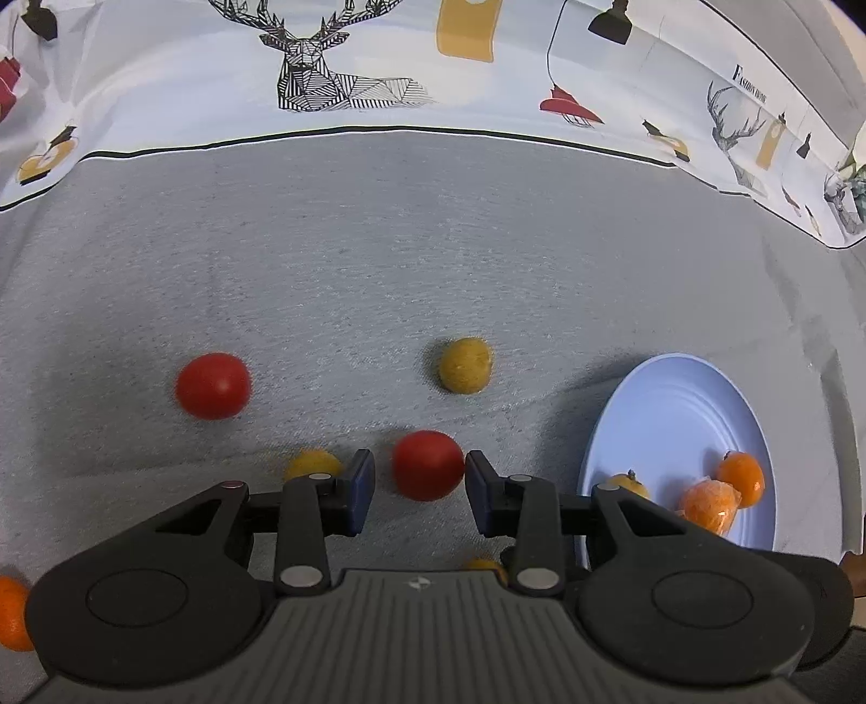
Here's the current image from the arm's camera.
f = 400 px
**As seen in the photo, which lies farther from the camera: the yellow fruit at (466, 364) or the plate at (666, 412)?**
The plate

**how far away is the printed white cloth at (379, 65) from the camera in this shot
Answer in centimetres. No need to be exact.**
28 centimetres

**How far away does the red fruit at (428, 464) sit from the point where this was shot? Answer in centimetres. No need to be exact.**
15 centimetres

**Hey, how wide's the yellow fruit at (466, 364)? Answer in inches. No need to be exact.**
1 inch

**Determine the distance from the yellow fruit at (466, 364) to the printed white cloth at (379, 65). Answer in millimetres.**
285 millimetres

